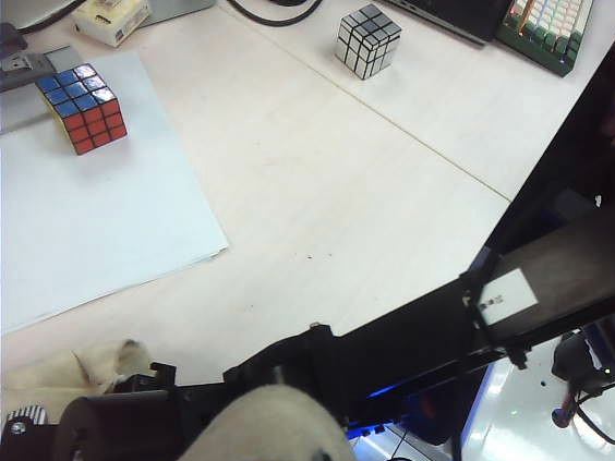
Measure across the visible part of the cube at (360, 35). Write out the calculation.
Real size ~ 8.6 cm
Opposite edges: (342, 19), (390, 62)
Apparent size = sqrt((390 - 342)**2 + (62 - 19)**2) = 64 px
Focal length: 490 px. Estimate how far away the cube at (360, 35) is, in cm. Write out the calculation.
Depth = focal length * real size / apparent size = 490 * 8.6 / 64 = 65.8 cm
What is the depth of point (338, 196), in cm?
59.2
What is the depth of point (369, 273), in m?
0.554
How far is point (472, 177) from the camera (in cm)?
64.9
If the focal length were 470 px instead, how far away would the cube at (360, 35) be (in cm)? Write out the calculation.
Depth = focal length * real size / apparent size = 470 * 8.6 / 64 = 63.2 cm
